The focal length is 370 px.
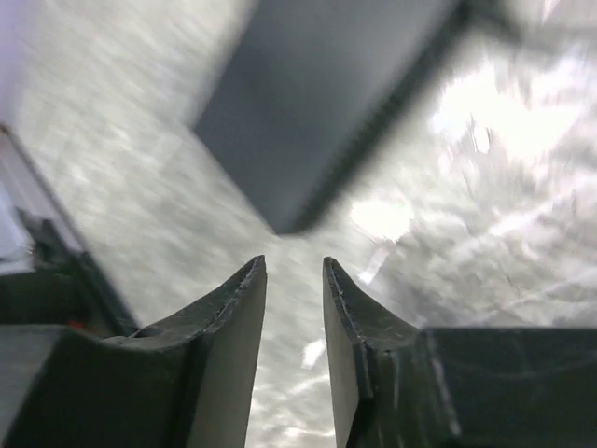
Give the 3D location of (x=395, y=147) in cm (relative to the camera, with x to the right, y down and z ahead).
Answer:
(4.3, -3.6, 17.6)

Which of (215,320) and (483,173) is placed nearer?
(215,320)

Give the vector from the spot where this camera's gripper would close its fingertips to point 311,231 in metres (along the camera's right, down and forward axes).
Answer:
(0.008, -0.013, 0.057)

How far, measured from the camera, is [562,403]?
0.029 metres

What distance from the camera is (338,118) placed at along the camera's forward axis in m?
0.165

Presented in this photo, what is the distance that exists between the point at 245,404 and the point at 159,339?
0.046 meters

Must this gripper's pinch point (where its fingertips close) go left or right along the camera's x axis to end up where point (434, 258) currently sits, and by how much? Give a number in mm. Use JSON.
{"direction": "right", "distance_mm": 64}

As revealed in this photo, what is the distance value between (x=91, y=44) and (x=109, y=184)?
0.136m

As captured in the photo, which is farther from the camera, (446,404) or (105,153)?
(105,153)

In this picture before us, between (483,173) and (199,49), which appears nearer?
(483,173)

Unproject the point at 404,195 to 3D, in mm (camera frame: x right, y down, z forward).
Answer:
(47, -12, 174)

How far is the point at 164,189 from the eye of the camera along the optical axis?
0.937 feet

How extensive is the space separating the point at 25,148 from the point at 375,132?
47.9 centimetres

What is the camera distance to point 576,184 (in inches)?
5.32

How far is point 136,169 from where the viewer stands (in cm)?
30.7

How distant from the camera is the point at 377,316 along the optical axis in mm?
86

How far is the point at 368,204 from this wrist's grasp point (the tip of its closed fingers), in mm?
58

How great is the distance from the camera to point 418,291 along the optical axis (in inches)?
6.76

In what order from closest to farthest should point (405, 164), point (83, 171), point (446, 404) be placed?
1. point (446, 404)
2. point (405, 164)
3. point (83, 171)

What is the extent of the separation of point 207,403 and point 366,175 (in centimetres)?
14.1

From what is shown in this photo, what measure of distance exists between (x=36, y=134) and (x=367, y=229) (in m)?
0.444

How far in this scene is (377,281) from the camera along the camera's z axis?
184 mm

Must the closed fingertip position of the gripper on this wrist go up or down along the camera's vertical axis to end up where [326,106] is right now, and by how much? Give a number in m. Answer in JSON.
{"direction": "up", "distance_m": 0.071}

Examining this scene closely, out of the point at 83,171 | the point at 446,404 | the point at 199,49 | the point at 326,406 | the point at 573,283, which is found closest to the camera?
the point at 446,404

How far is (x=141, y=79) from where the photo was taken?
0.299 m

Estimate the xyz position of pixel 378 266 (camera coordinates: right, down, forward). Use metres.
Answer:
(0.036, 0.022, 0.183)

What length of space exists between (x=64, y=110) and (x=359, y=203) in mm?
362
